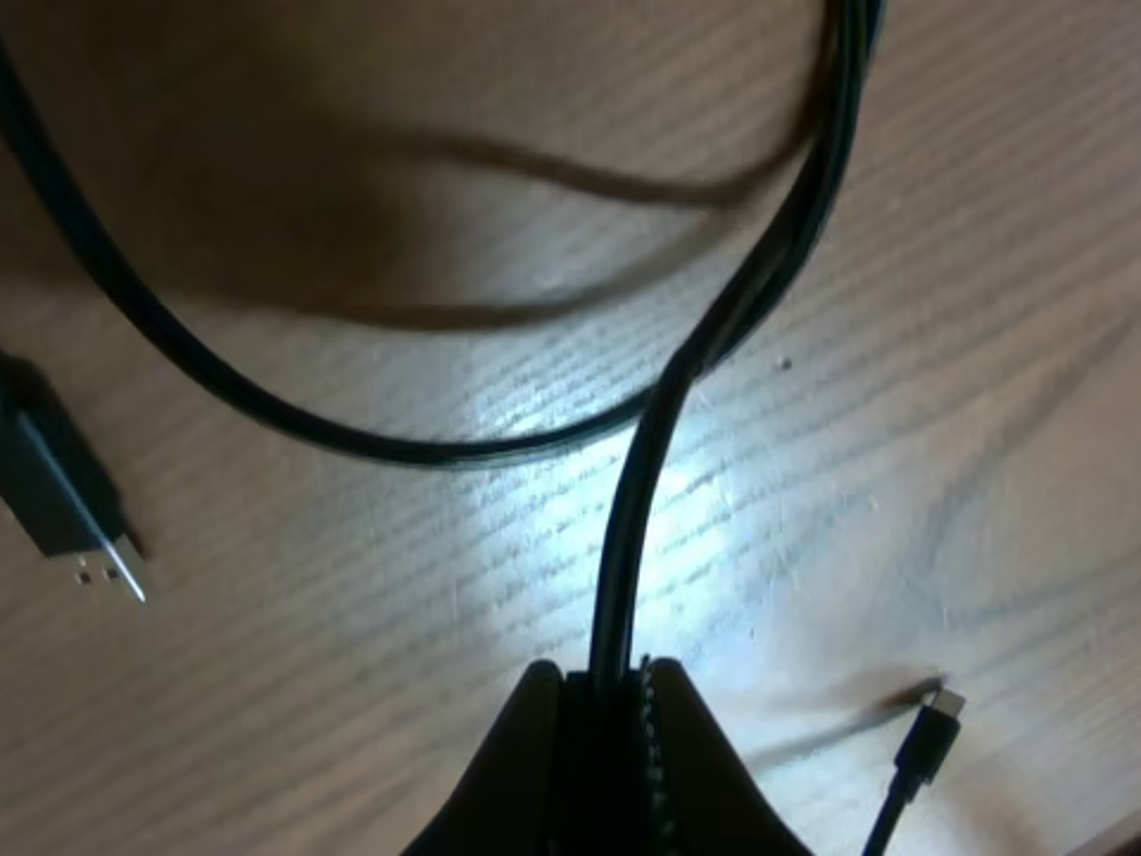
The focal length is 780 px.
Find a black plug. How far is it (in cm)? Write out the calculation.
Location: (17, 429)
Edges: (15, 516), (96, 459)
Size in the image = √((96 − 15)² + (516 − 459)²) = 99 px
Physical size ≈ 1.7 cm
Depth = focal length × physical size / size in the image = 780 × 1.7 / 99 = 13.4 cm
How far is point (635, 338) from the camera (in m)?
0.150
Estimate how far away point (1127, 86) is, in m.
0.155
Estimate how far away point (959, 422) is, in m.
0.177
